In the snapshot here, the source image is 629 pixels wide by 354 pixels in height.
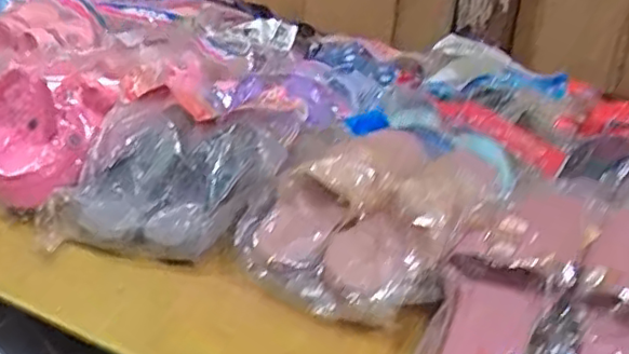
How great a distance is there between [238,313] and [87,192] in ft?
0.679

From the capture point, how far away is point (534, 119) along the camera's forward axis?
2.770 ft

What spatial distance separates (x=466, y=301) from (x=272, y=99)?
12.59 inches

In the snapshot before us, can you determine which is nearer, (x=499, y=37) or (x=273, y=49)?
(x=273, y=49)

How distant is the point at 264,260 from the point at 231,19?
582 millimetres

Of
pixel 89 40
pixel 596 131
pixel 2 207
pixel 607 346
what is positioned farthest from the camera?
pixel 89 40

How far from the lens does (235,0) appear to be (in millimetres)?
1098

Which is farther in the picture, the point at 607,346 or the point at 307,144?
the point at 307,144

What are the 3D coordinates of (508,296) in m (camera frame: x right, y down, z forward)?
(0.158, 0.097, 0.547)

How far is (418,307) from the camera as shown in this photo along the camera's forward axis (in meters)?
0.604

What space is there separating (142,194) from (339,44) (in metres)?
0.515

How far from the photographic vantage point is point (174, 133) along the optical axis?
70.2cm

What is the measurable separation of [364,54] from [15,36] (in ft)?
1.633

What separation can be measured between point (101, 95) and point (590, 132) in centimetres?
60.2

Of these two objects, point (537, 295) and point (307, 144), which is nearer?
point (537, 295)

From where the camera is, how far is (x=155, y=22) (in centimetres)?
105.6

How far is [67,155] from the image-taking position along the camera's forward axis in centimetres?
70.9

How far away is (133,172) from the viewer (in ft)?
2.259

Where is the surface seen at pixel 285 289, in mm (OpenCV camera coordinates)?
(-26, 104, 620)

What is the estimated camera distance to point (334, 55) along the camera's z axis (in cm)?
105.8

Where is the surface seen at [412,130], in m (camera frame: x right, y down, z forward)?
(0.103, -0.049, 0.706)

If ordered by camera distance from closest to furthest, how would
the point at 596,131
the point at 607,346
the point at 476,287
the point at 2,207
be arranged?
the point at 607,346
the point at 476,287
the point at 2,207
the point at 596,131

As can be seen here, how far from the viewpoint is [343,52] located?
1.043 m
